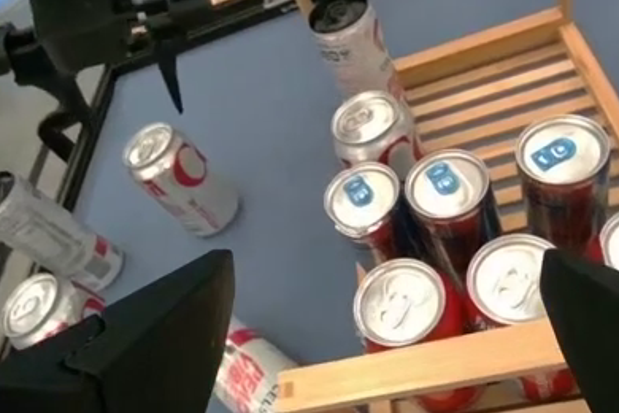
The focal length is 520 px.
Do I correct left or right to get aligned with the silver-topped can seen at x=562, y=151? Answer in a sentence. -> From the hand's current position, the silver-topped can seen at x=562, y=151 is to the right.
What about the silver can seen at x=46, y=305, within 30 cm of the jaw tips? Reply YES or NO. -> NO.
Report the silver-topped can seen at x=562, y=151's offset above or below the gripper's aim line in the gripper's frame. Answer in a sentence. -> For the arm to point straight at the silver-topped can seen at x=562, y=151, its up/down shift in the gripper's frame is 3.1 cm down.
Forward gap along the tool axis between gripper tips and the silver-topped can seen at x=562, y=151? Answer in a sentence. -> Along the tool axis, the silver-topped can seen at x=562, y=151 sits beyond the tool tip by 19.6 cm.
